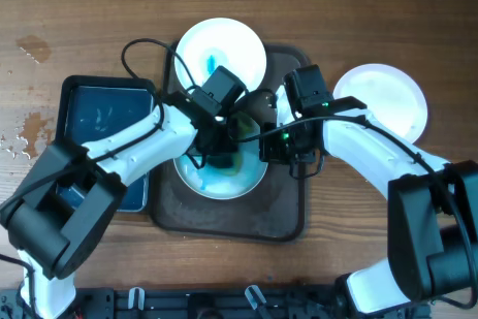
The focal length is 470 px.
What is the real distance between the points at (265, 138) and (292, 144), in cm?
5.4
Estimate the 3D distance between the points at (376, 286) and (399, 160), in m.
0.195
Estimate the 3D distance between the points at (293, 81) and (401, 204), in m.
0.336
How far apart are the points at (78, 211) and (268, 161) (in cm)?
44.0
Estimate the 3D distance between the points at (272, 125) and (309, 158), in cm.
8.8
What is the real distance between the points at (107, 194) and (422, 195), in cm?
30.4
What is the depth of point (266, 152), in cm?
80.9
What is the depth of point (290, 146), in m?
0.784
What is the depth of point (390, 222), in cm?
48.1
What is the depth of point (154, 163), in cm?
57.5
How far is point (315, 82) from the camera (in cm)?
72.6
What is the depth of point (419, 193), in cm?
45.3
